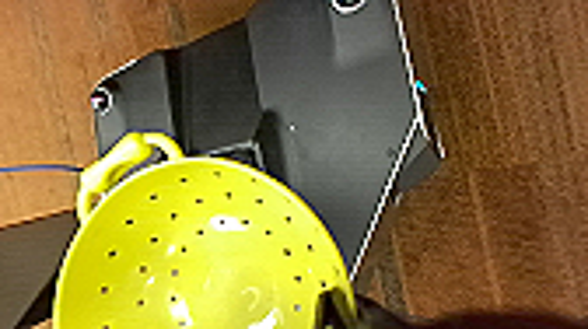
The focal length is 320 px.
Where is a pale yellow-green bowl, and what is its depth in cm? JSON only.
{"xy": [201, 253], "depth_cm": 15.0}
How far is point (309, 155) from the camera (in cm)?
44.1
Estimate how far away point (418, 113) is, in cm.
38.3
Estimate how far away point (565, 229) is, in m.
0.587
